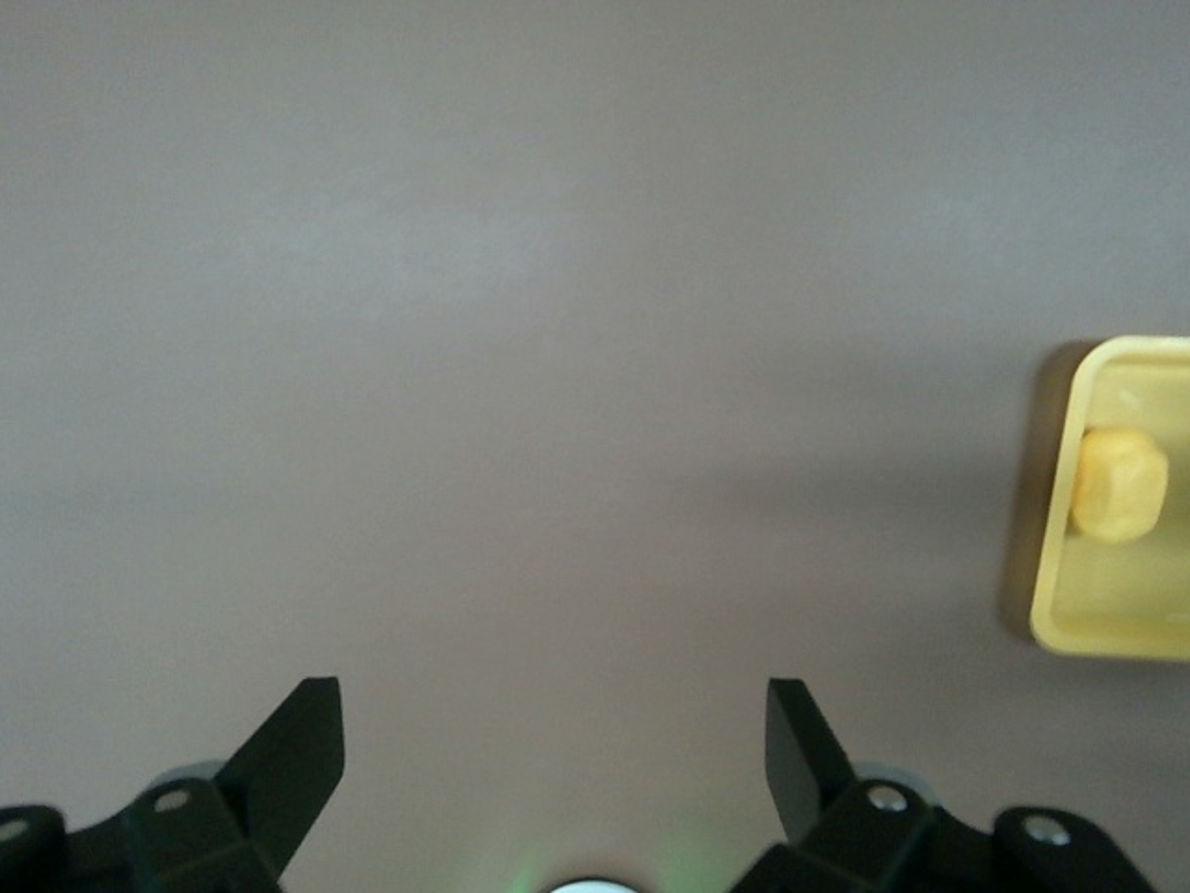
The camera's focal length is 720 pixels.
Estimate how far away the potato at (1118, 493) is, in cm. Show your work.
Actual size ≈ 9.0 cm
Opposite edges: (1107, 544), (1132, 430)
Size in the image = √((1132 − 1107)² + (544 − 430)²) = 117 px
Distance = focal length × actual size ÷ size in the image = 720 × 9.0 ÷ 117 = 55.4 cm
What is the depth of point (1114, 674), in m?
0.623
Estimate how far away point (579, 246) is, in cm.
57.7
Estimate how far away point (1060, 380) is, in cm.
57.3
